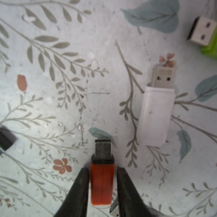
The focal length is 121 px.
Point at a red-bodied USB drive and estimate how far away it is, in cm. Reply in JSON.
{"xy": [102, 186], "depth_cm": 9.3}
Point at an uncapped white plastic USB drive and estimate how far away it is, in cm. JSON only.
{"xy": [155, 116], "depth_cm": 7.9}
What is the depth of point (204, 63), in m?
0.080
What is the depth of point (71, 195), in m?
0.067
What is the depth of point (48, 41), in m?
0.071
